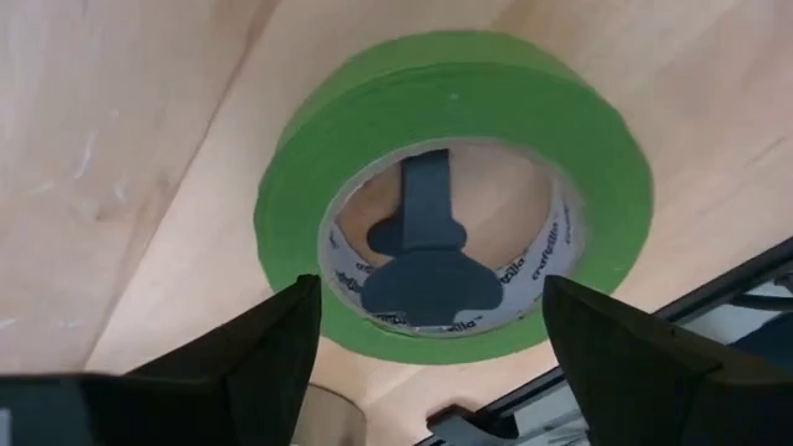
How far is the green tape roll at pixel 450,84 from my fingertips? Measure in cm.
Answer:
I estimate 5.5 cm.
